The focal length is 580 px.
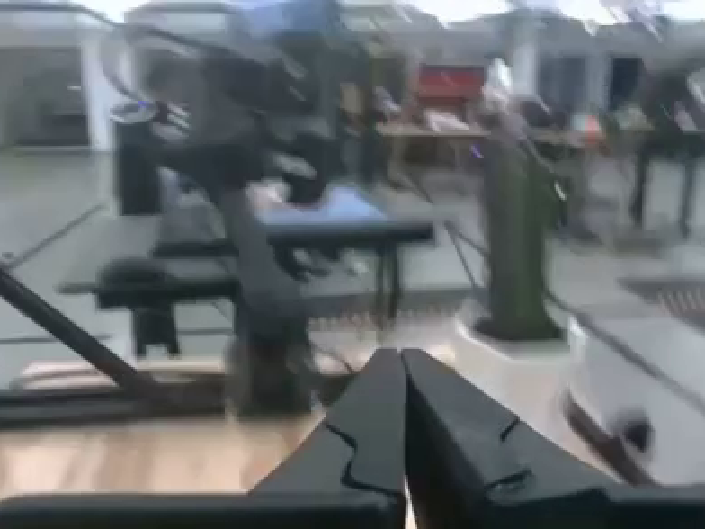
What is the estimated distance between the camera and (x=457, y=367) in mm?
683

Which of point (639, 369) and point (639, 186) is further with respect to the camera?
point (639, 186)

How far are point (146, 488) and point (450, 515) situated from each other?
599mm

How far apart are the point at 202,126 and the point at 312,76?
0.107 m

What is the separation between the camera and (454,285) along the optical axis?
3245 millimetres

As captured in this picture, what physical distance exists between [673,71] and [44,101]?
461.3cm

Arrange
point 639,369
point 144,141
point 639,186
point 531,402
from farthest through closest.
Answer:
point 639,186 > point 639,369 > point 144,141 > point 531,402

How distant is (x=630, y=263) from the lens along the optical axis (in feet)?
13.083

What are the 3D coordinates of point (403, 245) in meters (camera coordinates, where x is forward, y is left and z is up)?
(1.202, -0.104, 0.039)

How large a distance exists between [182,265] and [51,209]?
2.736m

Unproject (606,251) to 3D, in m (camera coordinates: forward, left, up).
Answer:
(4.285, -1.850, 0.098)

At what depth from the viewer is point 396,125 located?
4.046 metres

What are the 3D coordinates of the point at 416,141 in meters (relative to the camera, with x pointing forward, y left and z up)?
(4.109, -0.444, 0.860)

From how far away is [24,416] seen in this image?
2.267 feet

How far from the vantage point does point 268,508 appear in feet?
0.114

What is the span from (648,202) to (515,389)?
4456 millimetres

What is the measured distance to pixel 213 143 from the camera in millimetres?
457

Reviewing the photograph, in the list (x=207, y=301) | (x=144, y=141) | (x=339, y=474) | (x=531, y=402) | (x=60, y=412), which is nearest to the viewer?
(x=339, y=474)

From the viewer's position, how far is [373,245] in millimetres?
1168

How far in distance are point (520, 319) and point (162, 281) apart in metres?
0.707

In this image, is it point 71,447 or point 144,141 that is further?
point 144,141

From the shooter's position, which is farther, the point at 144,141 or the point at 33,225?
the point at 33,225

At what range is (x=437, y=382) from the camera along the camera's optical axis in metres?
0.089
